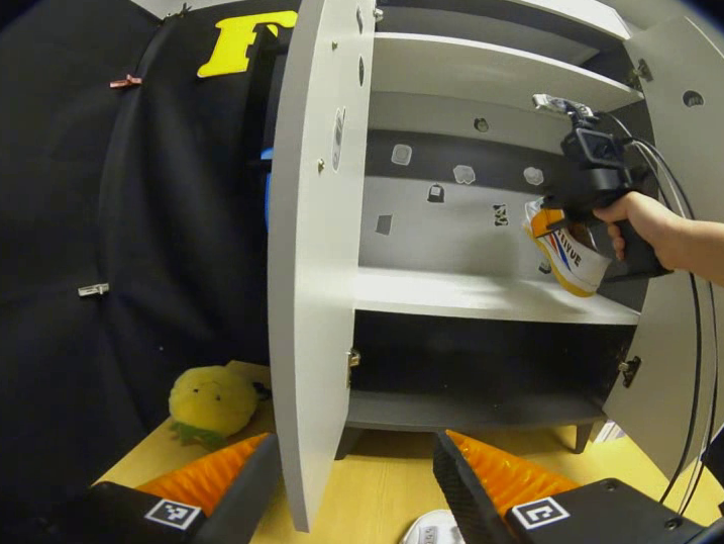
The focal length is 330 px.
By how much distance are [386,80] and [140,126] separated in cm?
70.8

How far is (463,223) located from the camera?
0.637 m

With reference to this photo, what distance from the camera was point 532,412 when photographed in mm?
410

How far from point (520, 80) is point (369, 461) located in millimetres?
799

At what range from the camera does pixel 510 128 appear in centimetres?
58.5

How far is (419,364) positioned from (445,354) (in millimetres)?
83

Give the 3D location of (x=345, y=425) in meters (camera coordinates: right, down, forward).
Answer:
(-0.022, 0.239, 0.399)

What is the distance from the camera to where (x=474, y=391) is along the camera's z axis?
18.88 inches

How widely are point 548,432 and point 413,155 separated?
2.303 ft

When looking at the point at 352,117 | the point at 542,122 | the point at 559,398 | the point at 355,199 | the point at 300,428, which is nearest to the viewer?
the point at 300,428

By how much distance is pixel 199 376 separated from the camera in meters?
0.526

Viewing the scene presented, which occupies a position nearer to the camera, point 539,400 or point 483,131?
point 539,400

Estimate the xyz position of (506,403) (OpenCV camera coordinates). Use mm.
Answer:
(232, 236, 439)

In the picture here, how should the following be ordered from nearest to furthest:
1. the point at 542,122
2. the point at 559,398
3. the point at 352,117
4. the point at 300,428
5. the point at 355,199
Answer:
the point at 300,428
the point at 352,117
the point at 355,199
the point at 559,398
the point at 542,122

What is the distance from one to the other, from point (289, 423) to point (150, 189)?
88.4 centimetres

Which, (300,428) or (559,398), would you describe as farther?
(559,398)

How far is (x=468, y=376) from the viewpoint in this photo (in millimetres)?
535

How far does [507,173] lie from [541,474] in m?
0.656

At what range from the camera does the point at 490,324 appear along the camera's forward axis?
634mm

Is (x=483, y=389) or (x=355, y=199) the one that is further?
(x=483, y=389)

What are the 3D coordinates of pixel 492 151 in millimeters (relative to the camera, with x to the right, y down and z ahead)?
(275, -291, 600)

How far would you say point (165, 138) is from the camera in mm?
715

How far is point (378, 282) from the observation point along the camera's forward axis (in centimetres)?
49.3
